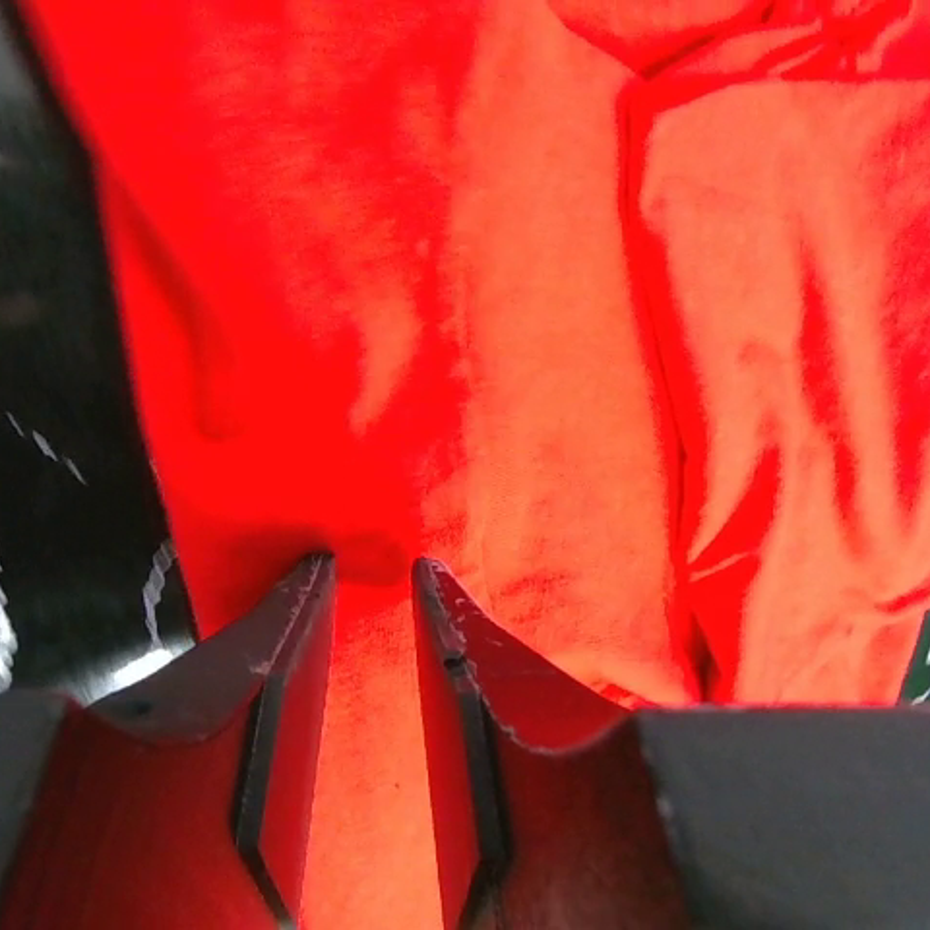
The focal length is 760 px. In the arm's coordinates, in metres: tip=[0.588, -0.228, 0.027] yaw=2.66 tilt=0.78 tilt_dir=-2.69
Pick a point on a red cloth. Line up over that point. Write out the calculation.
Red cloth: pixel (582, 301)
Where the gripper would land: (367, 569)
Gap right in the picture ≈ 0.055 m
Gap up in the picture ≈ 0.051 m
Picture right, in the arm's axes = (cos(yaw), sin(yaw)) = (cos(2.66), sin(2.66)) = (-0.886, 0.463)
Picture up, in the arm's axes = (-sin(yaw), cos(yaw)) = (-0.463, -0.886)
Move = gap right · picture right + gap up · picture up = 0.055 · (-0.886, 0.463) + 0.051 · (-0.463, -0.886) = (-0.072, -0.020) m
Goal = tip + move = (0.588, -0.228) + (-0.072, -0.020) = (0.516, -0.248) m
Distance to move = √((-0.072)² + (-0.020)²) = 0.075 m
Lined up before moving (within 0.02 m)? 0.075 ≥ 0.02, so no
